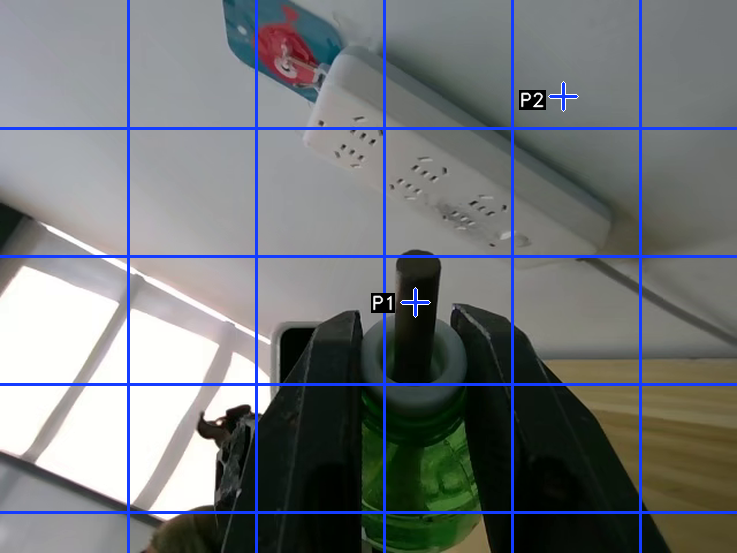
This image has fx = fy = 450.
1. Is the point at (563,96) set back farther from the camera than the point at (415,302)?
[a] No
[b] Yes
b
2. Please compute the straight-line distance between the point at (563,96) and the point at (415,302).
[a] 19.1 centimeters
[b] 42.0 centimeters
a
